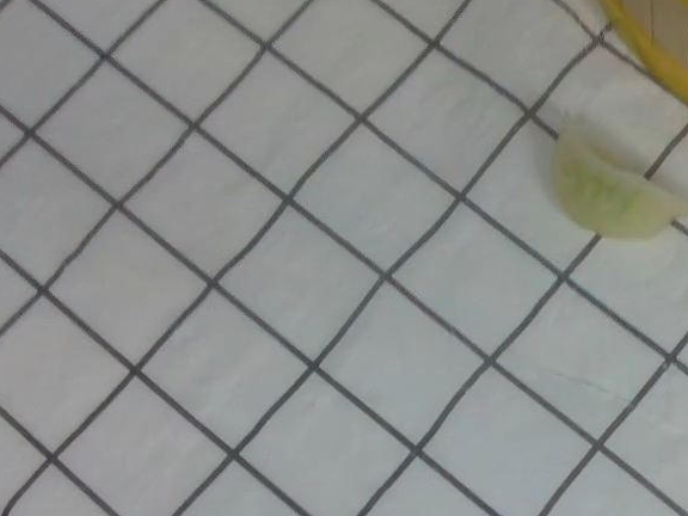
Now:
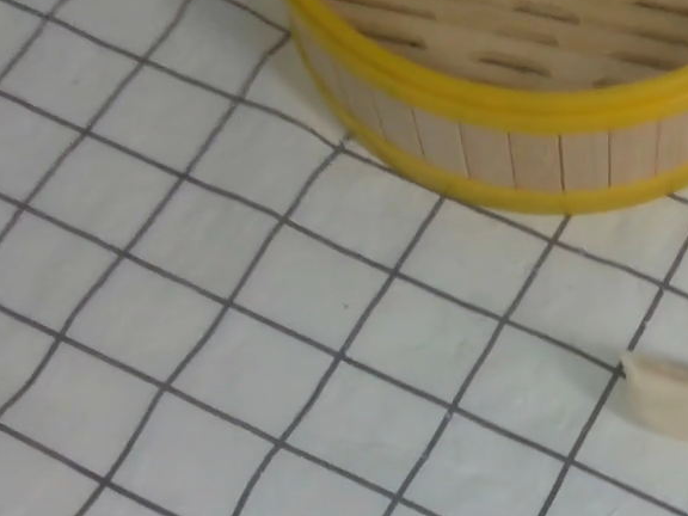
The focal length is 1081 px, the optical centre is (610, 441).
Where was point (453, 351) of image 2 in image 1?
[681, 295]
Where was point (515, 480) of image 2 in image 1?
out of view
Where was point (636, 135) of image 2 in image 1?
out of view
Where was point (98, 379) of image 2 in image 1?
[318, 257]
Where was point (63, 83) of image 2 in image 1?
out of view
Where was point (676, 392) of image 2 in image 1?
out of view
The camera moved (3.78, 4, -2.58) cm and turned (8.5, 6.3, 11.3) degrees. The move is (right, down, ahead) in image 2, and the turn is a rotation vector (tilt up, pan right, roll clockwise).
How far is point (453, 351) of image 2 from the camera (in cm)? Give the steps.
In image 1: (681, 295)
Lens distortion: small
Without the rotation = (681, 295) rotated by (-8.5, -6.3, -11.3) degrees = (548, 456)
Shift in y = 456 - 351 = 105 px
Pixels from centre = 456 - 441 = 15 px
Depth = (focal length × move down - pixels from centre × move ahead) / shift = (1081 × 4 - 15 × (-2.58)) / 105 = (4324 - (-38.7)) / 105 = 4362.7 / 105 = 41.5 cm
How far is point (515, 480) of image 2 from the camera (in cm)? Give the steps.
In image 1: out of view, so can't triangulate
Estimated depth ≈ 39.1 cm
